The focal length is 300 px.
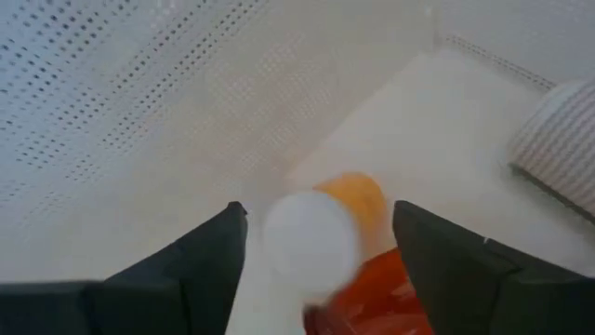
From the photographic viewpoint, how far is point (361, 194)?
0.564ft

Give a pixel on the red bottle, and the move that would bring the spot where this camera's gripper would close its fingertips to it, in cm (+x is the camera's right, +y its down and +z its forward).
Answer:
(367, 279), offset (2.7, 4.1, 5.2)

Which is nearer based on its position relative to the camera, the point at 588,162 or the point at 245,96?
the point at 588,162

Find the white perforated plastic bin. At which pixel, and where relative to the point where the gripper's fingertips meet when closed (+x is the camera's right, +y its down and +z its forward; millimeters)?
[139, 102], offset (-87, -50, 37)

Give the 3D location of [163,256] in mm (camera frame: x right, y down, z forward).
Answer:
(-29, 19, 65)

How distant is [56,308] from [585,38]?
19.8 cm

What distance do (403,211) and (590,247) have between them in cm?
10.3

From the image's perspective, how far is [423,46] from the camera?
0.693ft

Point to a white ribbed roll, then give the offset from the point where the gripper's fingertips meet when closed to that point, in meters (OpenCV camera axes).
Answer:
(556, 140), offset (0.103, -0.031, 0.020)

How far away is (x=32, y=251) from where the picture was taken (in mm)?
165

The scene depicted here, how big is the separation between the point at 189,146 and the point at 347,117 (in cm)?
11.2

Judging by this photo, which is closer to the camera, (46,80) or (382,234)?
(46,80)

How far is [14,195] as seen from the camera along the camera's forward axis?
0.143m

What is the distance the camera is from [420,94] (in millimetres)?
200

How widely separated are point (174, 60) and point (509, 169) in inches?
7.10

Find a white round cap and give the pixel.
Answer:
[346, 244]

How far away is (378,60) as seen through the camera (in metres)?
0.207

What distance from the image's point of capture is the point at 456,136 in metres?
0.178

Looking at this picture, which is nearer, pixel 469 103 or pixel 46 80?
pixel 46 80

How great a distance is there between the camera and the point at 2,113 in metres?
0.120

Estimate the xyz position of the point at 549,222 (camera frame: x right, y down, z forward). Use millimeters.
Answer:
(121, 26, 142)
